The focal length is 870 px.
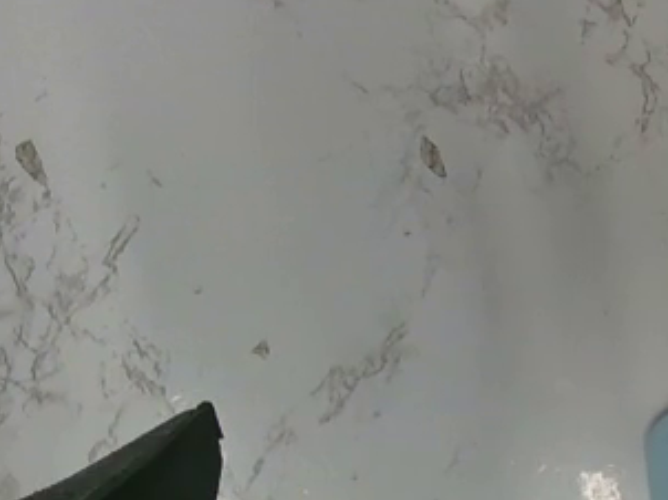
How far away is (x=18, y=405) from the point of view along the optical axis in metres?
0.29

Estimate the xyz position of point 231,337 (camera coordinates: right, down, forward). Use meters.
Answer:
(-0.031, 0.028, 0.280)

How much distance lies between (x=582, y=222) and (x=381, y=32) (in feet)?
0.28

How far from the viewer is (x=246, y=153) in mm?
282

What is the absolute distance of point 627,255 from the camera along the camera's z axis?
0.26 meters

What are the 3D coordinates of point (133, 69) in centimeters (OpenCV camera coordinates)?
(-6.2, -5.6, 29.1)

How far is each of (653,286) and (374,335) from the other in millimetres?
88

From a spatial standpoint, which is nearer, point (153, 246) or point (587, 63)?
point (587, 63)

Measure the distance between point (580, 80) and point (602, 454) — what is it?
0.12 meters

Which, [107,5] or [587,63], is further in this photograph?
[107,5]

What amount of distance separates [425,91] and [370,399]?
98 mm

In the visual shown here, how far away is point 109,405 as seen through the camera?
286 mm

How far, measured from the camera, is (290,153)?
28.0cm

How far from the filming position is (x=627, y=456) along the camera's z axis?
10.03 inches

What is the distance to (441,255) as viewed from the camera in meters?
0.27

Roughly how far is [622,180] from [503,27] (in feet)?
0.20

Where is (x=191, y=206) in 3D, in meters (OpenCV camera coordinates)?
(-0.044, -0.013, 0.284)

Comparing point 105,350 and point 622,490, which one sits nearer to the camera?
point 622,490

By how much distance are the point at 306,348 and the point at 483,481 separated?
6.9cm

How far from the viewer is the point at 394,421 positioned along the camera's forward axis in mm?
269

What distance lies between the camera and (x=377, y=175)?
27.4cm
